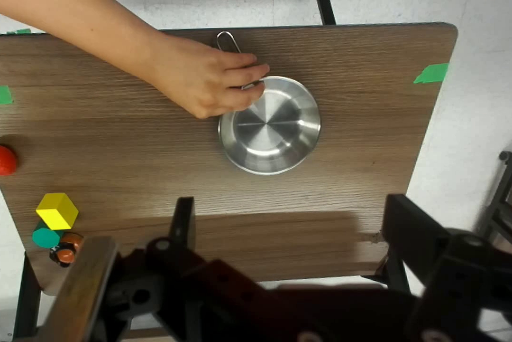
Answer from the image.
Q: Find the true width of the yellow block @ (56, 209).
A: around 0.060 metres
